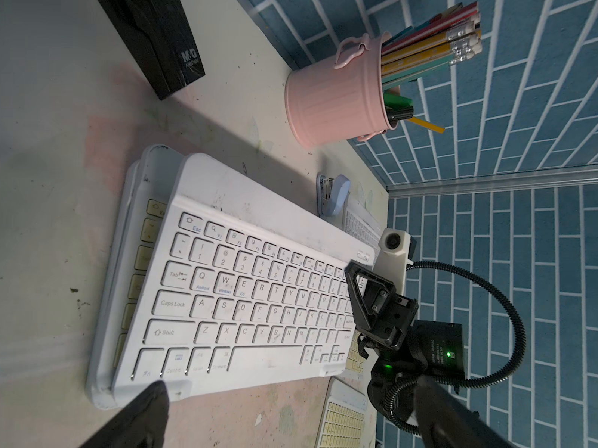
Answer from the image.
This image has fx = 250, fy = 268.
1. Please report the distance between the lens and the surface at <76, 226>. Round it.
14 cm from the camera.
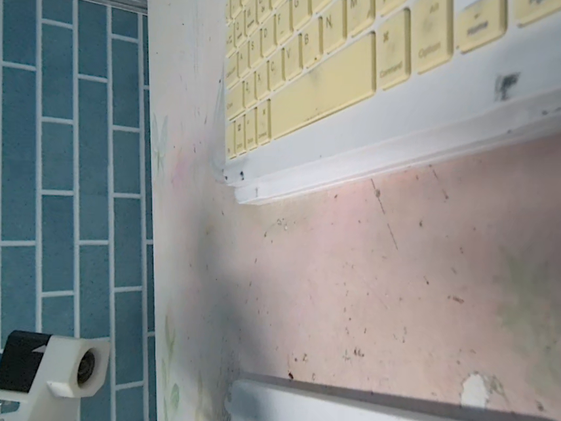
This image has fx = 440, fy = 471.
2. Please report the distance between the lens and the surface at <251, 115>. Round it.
23 cm from the camera.
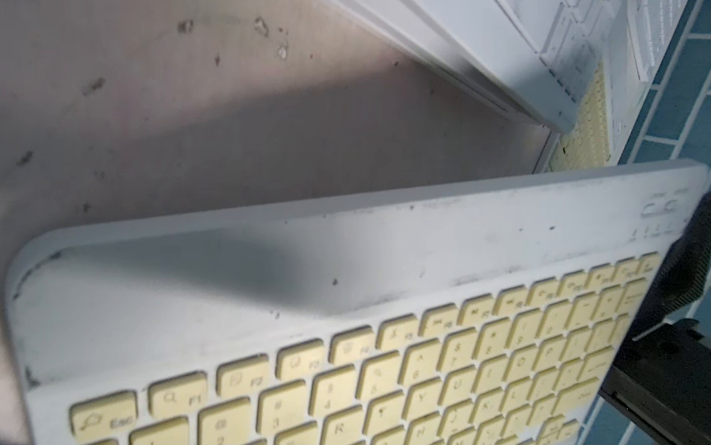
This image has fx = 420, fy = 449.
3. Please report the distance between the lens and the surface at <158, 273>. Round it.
7 cm from the camera.
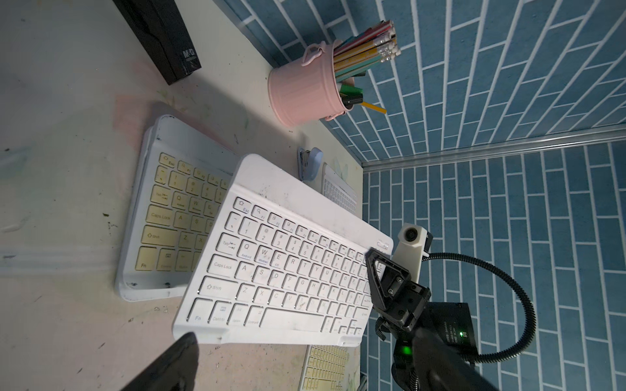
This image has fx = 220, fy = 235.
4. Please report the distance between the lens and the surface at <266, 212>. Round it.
18 cm from the camera.
